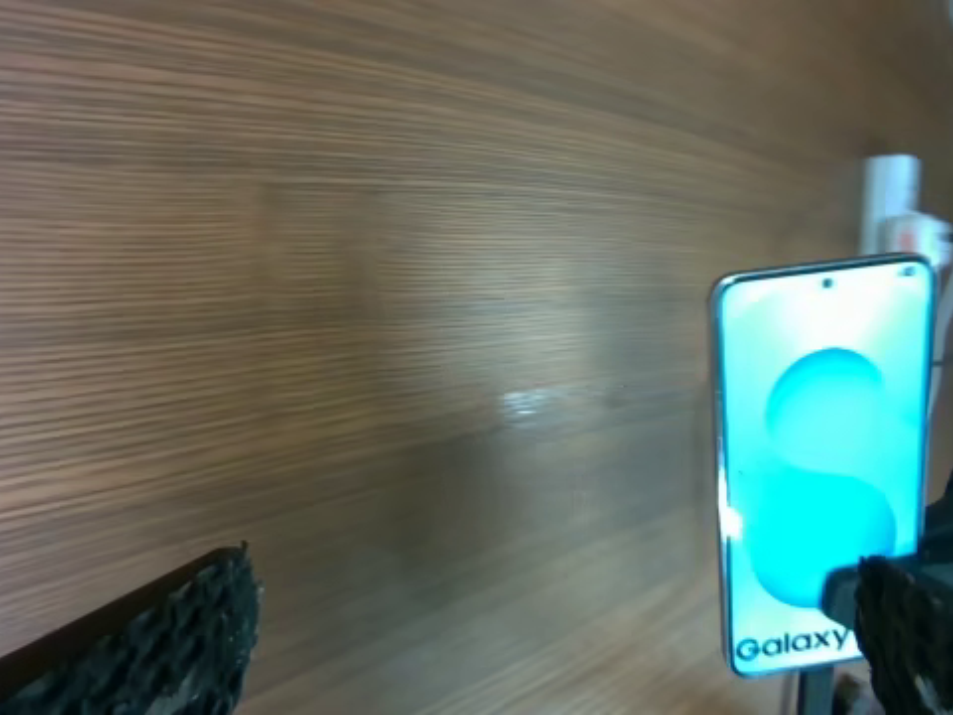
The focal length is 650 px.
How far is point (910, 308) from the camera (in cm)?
17.8
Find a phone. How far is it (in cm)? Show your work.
Location: (820, 324)
Edge pixels: (716, 469), (925, 462)
Apparent size = √((925 − 716)² + (469 − 462)²) = 209 px
True size ≈ 6.1 cm
Distance from the camera = focal length × true size ÷ apparent size = 650 × 6.1 ÷ 209 = 19.0 cm
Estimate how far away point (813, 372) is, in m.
0.183
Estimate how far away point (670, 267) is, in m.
0.379
